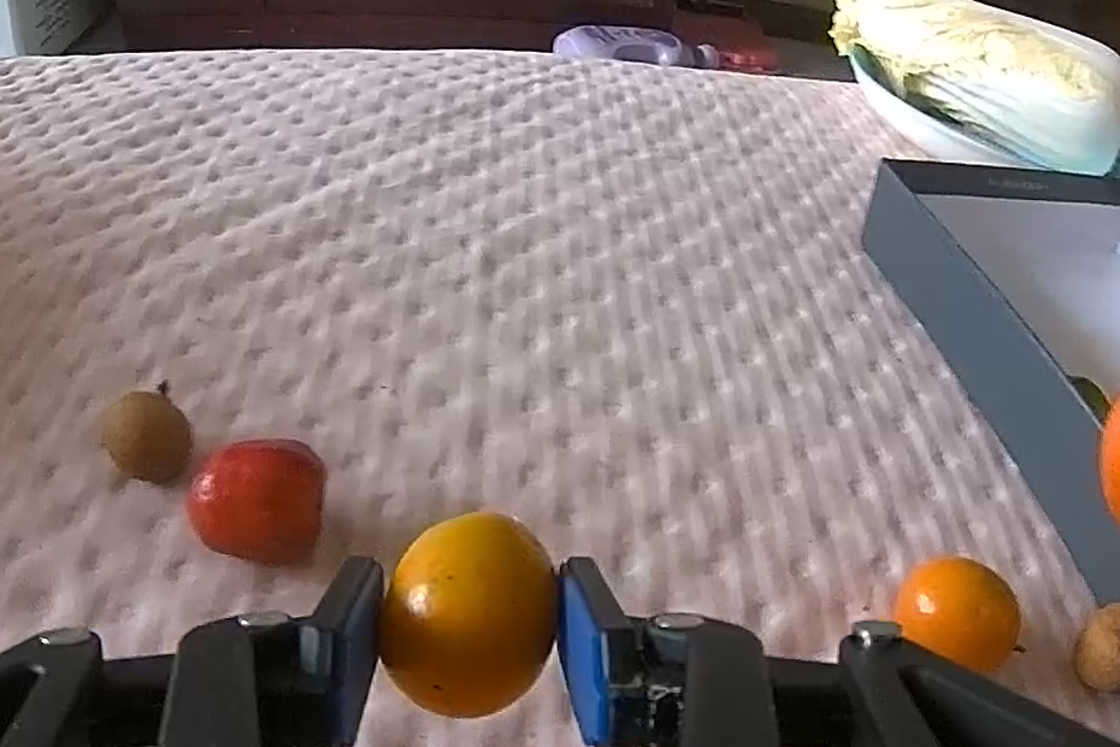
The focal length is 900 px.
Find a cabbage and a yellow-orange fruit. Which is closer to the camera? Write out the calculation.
Cabbage: pixel (992, 78), depth ≈ 42.7 cm
Yellow-orange fruit: pixel (469, 633), depth ≈ 13.1 cm
Depths: 13.1 < 42.7
Closer: yellow-orange fruit
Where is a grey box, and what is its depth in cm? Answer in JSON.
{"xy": [1029, 350], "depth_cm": 25.2}
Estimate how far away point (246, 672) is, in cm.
8.8
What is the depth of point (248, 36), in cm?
172.9
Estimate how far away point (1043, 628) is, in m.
0.213
